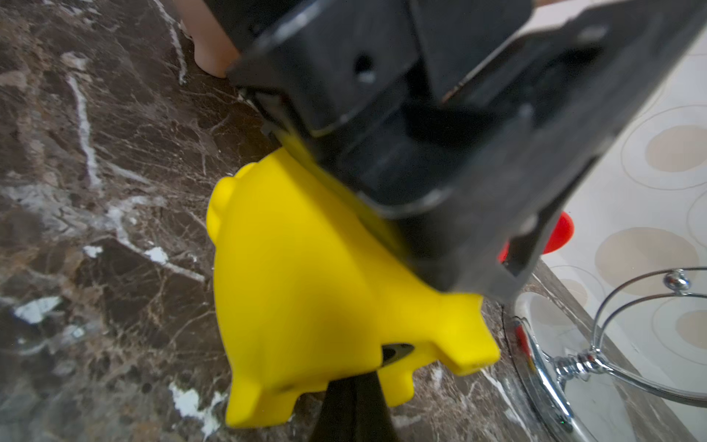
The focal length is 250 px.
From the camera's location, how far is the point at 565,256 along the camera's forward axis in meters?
0.44

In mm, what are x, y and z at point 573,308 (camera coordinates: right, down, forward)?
(338, 127, 377)

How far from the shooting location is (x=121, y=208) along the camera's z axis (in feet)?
0.41

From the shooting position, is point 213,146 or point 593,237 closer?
point 213,146

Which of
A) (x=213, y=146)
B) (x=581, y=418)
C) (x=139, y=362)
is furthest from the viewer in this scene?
(x=581, y=418)

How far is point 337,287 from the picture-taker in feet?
0.20

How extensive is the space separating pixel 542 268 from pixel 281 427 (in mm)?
444

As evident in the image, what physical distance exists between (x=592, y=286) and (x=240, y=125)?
582mm

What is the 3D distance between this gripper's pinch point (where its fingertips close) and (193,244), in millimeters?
102

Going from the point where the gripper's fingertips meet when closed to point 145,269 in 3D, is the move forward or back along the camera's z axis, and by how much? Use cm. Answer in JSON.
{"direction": "forward", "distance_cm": 2.1}

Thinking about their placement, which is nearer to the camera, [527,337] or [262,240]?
[262,240]

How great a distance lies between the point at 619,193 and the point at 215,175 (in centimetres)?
55.1

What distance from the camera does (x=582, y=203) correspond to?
0.41 metres

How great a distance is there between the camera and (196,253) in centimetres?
13.2

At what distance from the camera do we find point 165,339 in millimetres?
107

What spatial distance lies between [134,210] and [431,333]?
0.493 ft

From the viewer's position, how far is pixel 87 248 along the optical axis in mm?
109

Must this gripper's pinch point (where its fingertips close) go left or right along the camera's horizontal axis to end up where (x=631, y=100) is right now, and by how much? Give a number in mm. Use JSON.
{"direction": "right", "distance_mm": 38}

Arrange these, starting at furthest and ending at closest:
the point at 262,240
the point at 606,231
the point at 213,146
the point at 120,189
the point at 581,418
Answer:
the point at 606,231 → the point at 581,418 → the point at 213,146 → the point at 120,189 → the point at 262,240

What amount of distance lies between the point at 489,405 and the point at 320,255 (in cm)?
20.3

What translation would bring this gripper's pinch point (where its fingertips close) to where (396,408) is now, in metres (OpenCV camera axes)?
(0.025, 0.052, 0.048)

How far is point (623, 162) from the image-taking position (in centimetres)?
37.2

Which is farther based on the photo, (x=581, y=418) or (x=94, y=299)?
(x=581, y=418)

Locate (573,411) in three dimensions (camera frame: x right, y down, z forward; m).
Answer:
(0.181, 0.146, 0.201)

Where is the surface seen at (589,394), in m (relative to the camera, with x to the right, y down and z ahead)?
(0.216, 0.148, 0.224)

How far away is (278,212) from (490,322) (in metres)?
0.25

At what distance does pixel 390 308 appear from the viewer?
64 millimetres
